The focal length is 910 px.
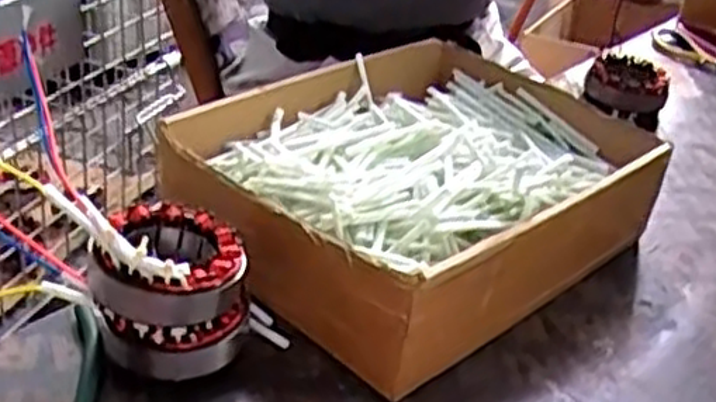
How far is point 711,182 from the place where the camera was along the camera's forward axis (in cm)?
84.2

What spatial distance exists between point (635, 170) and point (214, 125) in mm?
305

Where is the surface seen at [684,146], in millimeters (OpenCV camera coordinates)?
(330, -55, 921)

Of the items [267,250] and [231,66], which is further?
[231,66]

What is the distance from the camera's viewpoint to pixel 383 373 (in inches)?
21.14

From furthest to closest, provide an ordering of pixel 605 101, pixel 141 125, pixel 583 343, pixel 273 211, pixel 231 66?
1. pixel 141 125
2. pixel 231 66
3. pixel 605 101
4. pixel 583 343
5. pixel 273 211

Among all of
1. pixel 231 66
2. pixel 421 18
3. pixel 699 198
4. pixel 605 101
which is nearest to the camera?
pixel 699 198

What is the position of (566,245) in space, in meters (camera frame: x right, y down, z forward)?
(0.141, 0.030, 0.616)

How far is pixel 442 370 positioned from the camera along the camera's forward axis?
0.57 metres

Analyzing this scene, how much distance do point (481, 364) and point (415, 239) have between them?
0.09 metres

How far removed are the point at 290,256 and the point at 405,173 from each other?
99 mm

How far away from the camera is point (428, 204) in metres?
0.57

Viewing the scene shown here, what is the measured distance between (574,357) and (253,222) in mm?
228

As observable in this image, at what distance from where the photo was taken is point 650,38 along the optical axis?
44.33 inches

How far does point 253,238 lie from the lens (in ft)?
1.90

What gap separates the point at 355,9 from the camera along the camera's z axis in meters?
1.00

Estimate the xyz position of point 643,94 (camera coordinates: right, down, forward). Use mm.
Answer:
(293, -109, 932)

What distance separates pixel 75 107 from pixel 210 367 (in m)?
0.85

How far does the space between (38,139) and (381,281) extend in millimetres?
812

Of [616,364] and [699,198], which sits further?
[699,198]

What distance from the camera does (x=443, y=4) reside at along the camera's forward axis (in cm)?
104.9

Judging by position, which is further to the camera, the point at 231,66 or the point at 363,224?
the point at 231,66

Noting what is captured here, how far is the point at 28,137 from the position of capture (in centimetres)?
117.6
